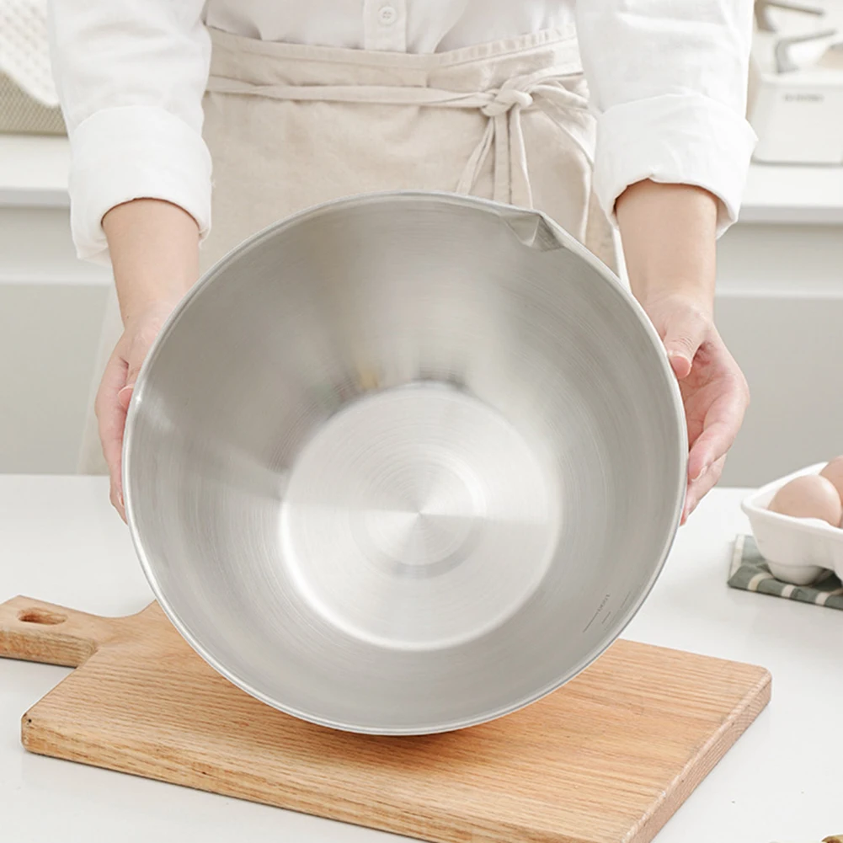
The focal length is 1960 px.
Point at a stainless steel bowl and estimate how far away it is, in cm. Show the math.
Position in the image: (405, 463)
Edges: (140, 556), (671, 374)
Span in pixels = √((671 − 140)² + (556 − 374)²) = 561 px
Actual span ≈ 28.5 cm
Depth = focal length × actual span ÷ span in pixels = 1960 × 28.5 ÷ 561 = 99.6 cm
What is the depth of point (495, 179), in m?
1.287
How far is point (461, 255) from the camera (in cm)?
98.5
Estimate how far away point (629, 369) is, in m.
0.941
